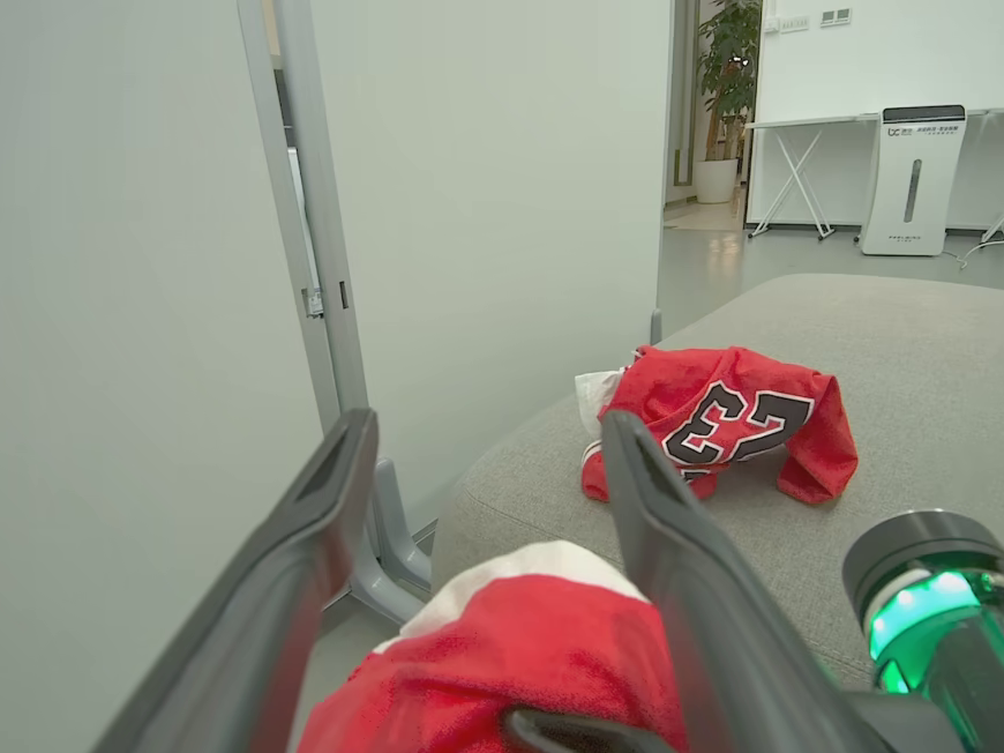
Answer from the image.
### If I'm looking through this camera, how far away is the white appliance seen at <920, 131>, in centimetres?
235.1 cm.

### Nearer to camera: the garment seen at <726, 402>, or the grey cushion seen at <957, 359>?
The garment.

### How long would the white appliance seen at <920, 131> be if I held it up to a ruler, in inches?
About 24.7 in, I think.

